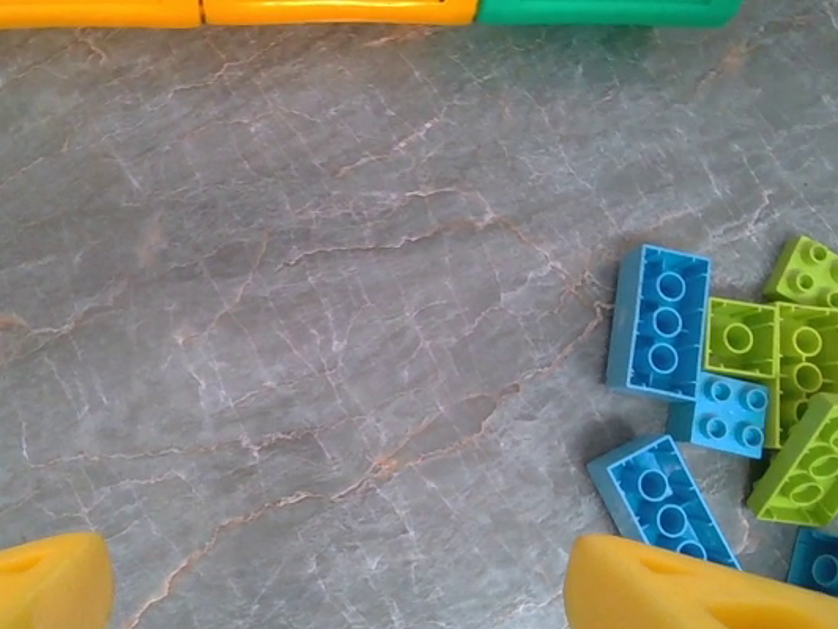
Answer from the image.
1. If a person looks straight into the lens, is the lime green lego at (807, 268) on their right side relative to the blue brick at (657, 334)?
no
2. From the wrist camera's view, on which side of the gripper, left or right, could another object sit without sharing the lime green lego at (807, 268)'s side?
left
